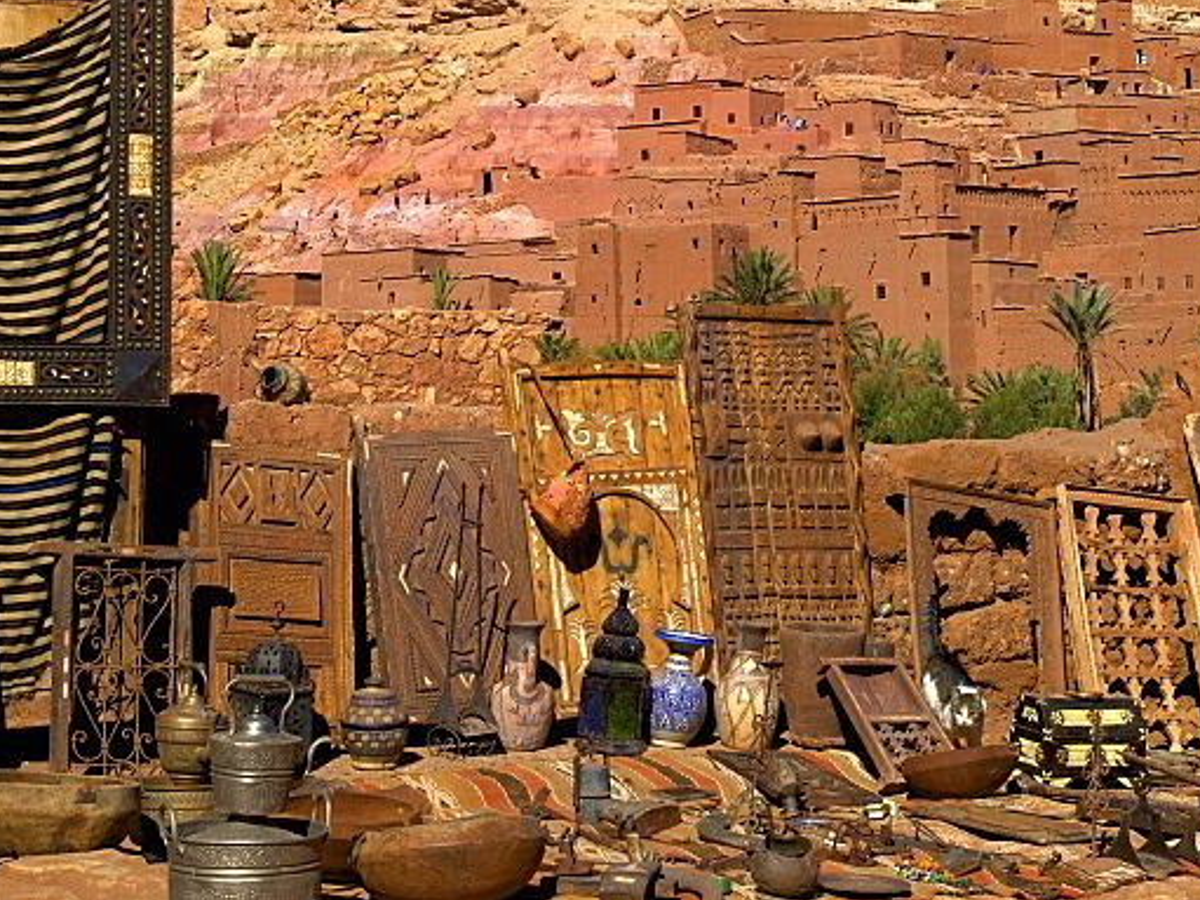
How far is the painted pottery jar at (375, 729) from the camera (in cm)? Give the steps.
Edges: (374, 676), (374, 770)
True span ≈ 34.0 cm
Span in pixels = 770 - 676 = 94 px
Focal length ≈ 2360 px
Depth = focal length · true span / span in pixels = 2360 · 34.0 / 94 = 853.6 cm
